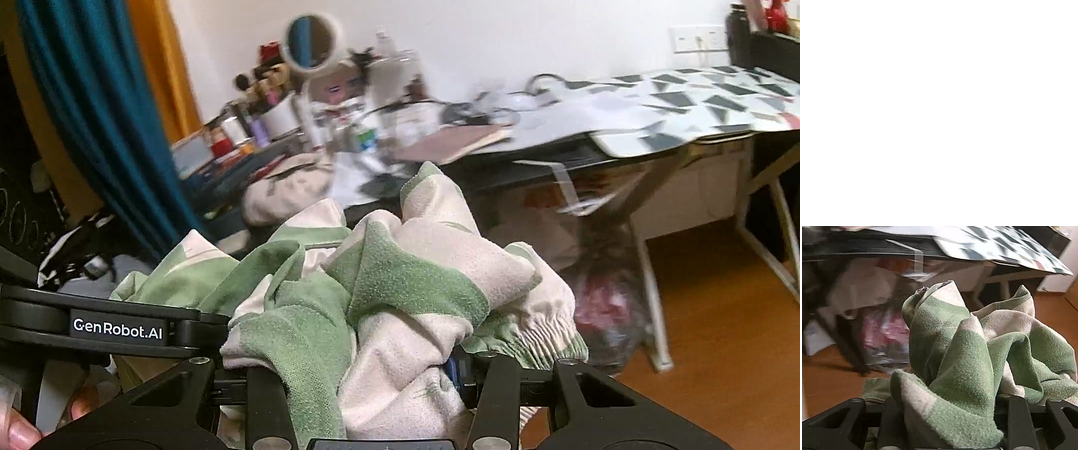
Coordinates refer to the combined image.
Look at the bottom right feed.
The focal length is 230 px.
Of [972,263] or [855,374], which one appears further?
[855,374]

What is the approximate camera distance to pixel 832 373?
1079 mm

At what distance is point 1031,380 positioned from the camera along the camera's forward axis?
4.36 inches

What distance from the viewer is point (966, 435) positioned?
0.225ft

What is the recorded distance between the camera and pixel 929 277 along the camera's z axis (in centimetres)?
76.1

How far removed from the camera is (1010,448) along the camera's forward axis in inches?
2.34

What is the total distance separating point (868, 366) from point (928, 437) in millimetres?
1028

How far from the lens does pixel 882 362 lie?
103.7 cm

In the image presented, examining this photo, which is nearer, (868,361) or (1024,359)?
(1024,359)

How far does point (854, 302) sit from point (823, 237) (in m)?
0.41

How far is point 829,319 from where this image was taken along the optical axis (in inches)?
34.14

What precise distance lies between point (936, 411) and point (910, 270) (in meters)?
0.68

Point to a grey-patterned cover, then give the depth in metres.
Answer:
(986, 229), 1.053 metres

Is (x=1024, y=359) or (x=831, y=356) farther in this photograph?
(x=831, y=356)

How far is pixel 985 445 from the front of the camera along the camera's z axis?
0.07 m

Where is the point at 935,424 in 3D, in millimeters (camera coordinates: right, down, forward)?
(-2, 27, 69)

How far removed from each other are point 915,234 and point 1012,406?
0.70 m

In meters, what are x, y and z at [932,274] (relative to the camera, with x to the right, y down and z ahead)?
(-0.028, -0.213, 0.747)
